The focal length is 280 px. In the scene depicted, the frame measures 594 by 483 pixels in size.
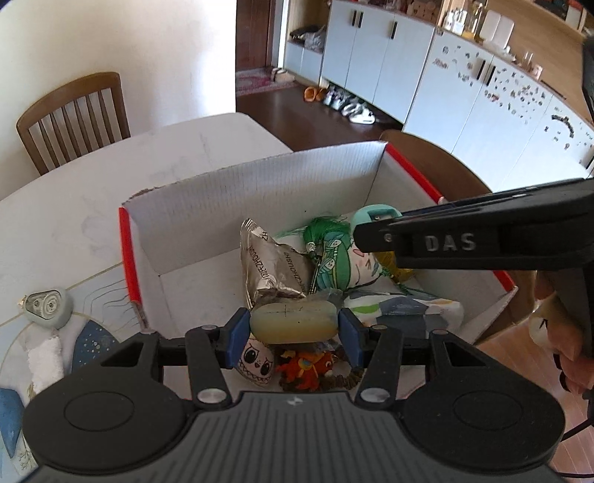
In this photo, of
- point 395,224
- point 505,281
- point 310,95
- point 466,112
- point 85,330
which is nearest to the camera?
point 395,224

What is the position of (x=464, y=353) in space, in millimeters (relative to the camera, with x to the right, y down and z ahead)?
(57, 36, 76)

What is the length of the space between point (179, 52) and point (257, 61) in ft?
6.764

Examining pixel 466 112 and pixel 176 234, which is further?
pixel 466 112

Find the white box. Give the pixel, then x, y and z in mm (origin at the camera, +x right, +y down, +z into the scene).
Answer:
(260, 193), at (-33, -52, 264)

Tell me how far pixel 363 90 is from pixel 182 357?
7.501 feet

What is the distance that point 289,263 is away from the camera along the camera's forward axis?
262 millimetres

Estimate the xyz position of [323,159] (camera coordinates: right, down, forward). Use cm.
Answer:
(2.9, -8.8, 26.8)

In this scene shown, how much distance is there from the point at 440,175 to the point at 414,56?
1.532 meters

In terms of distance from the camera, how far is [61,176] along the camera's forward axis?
1.176 ft

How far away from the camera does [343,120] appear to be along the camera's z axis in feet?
6.782

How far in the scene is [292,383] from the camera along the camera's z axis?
212 mm

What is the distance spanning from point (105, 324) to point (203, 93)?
1155 millimetres

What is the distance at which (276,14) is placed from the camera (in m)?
2.079

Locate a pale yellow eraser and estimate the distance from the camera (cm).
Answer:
[293, 322], 13.5 cm

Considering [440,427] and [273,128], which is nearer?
[440,427]

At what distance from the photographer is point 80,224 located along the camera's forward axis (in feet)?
1.003

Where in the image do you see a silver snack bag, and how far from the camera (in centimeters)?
(267,264), 24.7 centimeters

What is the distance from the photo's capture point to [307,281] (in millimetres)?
262

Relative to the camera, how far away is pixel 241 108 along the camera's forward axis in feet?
6.685
